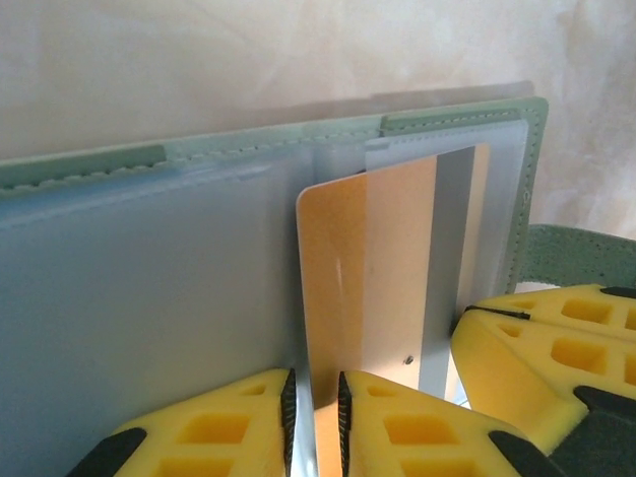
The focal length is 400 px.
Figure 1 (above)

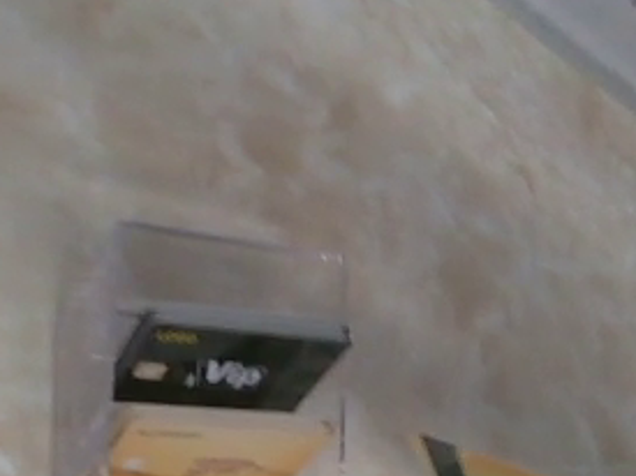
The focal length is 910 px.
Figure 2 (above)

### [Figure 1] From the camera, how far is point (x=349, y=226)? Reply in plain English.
The estimated depth of point (x=349, y=226) from the camera is 3.2 in.

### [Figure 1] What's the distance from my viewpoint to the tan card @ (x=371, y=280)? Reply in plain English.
Looking through the camera, the tan card @ (x=371, y=280) is about 3.5 in away.

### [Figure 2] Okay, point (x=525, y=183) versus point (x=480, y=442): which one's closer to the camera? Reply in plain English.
Point (x=525, y=183) and point (x=480, y=442) differ in depth, and the closer of them is point (x=480, y=442).

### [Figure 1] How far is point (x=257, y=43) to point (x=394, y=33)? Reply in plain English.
The distance of point (x=257, y=43) from point (x=394, y=33) is about 1.2 in.

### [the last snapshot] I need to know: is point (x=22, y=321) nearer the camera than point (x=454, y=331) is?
yes

